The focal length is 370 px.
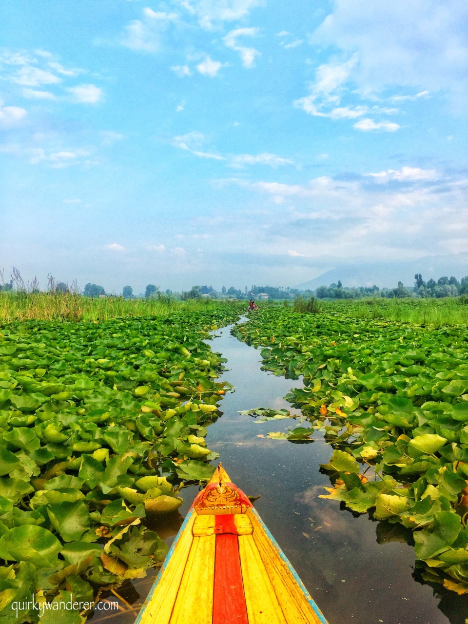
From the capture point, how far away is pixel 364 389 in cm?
488

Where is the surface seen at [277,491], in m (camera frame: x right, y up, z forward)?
(0.38, -1.57, 3.24)

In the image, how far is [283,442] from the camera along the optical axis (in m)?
4.25

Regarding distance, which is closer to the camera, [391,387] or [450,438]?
[450,438]

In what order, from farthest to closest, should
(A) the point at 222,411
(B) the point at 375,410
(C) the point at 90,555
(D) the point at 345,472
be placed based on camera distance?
(A) the point at 222,411 → (B) the point at 375,410 → (D) the point at 345,472 → (C) the point at 90,555

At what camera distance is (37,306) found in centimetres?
1267

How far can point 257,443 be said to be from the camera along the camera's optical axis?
4.27m

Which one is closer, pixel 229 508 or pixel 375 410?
pixel 229 508

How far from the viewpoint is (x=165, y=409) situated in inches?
184

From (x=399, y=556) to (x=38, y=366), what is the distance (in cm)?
490

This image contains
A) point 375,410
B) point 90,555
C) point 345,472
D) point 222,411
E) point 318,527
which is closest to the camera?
point 90,555

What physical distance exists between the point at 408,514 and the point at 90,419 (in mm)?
2639

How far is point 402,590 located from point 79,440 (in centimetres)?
246

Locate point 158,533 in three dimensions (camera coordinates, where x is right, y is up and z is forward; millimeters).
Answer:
(-537, -1577, 2629)

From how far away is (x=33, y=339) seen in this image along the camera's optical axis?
750cm

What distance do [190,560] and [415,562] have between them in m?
1.45

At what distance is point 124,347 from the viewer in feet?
23.4

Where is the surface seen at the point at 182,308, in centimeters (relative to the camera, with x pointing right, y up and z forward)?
(-332, 20, 2383)

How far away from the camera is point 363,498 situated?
2.74 m

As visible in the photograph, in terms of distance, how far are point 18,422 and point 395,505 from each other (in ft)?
9.67

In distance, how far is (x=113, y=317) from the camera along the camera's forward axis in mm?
14664

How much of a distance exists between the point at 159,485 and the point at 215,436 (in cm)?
183

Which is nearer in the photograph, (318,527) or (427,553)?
(427,553)
